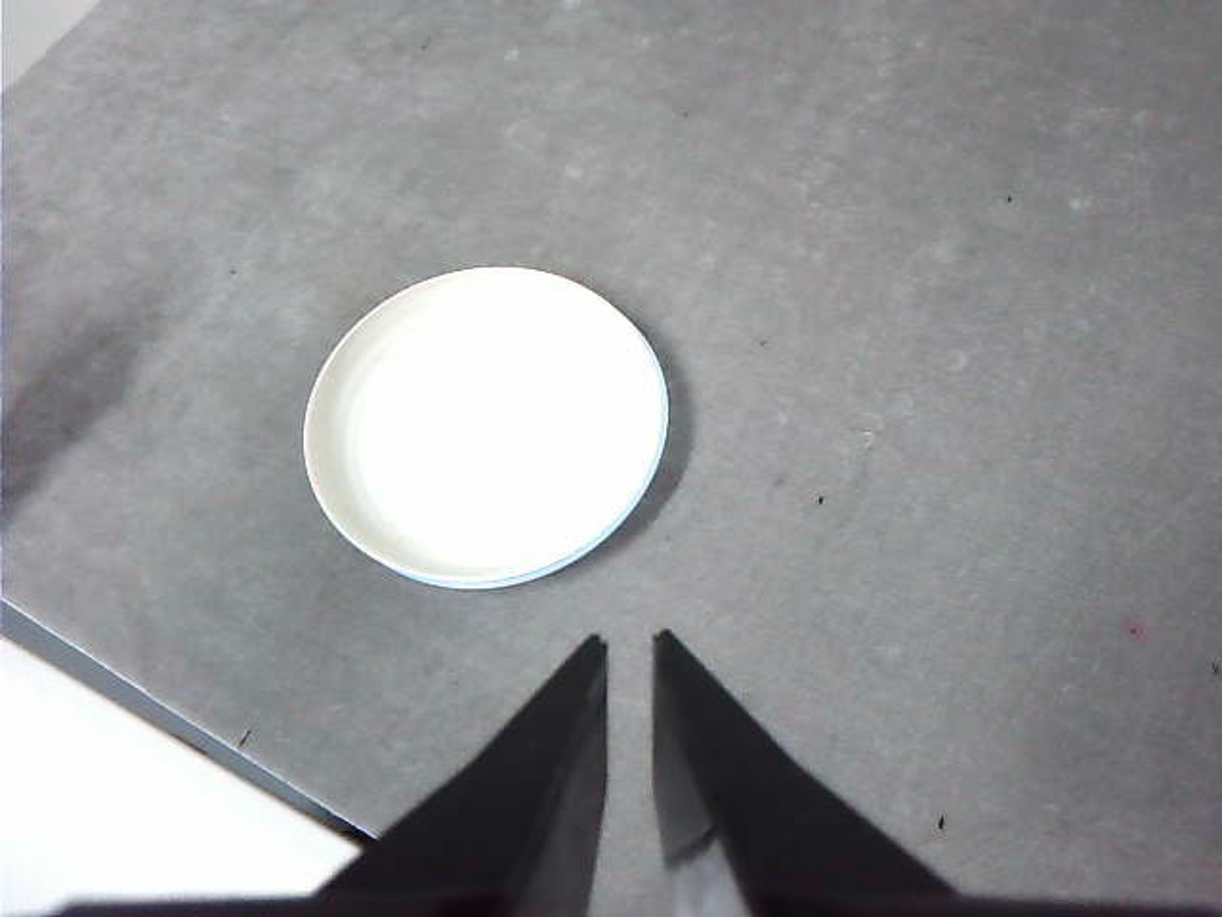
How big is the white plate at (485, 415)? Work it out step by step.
Actual size ≈ 19.9 cm
Edges: (378, 560), (592, 292)
Apparent size = √((592 − 378)² + (560 − 292)²) = 343 px
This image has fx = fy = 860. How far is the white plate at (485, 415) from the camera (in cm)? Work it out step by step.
Distance = focal length × actual size ÷ apparent size = 860 × 19.9 ÷ 343 = 49.9 cm
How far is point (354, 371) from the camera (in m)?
0.522
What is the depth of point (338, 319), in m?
0.572
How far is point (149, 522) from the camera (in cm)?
52.1
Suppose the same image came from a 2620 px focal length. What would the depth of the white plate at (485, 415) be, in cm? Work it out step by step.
Distance = focal length × actual size ÷ apparent size = 2620 × 19.9 ÷ 343 = 152.0 cm
